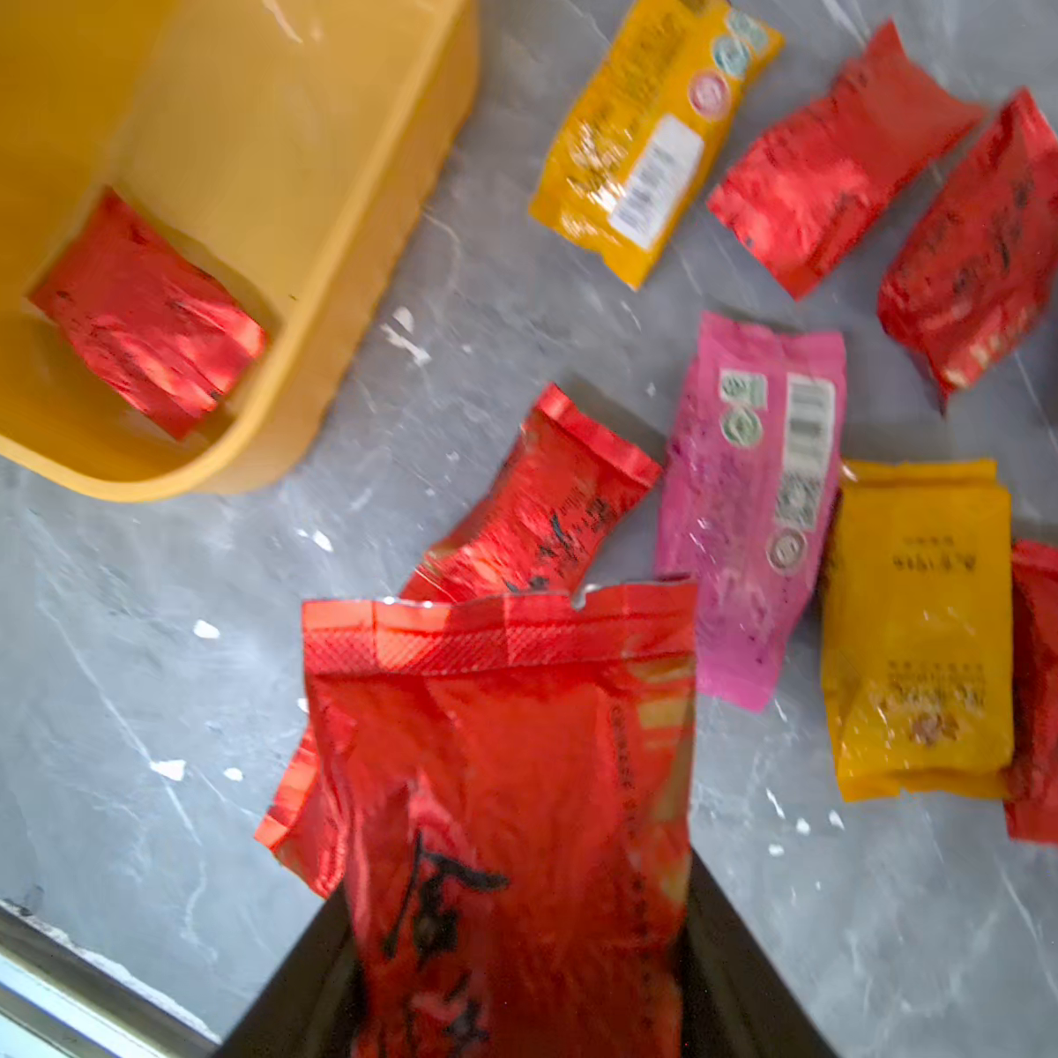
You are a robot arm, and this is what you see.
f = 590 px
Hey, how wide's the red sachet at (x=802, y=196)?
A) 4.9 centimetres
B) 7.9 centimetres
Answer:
A
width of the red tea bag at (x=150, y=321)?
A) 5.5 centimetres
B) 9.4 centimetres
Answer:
A
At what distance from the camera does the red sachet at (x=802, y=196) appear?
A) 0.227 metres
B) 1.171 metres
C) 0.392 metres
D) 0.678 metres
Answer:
A
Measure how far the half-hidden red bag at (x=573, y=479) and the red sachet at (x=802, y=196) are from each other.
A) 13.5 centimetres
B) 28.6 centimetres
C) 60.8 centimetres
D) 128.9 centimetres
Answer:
A
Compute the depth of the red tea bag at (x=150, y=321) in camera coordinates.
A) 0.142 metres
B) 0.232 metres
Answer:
B
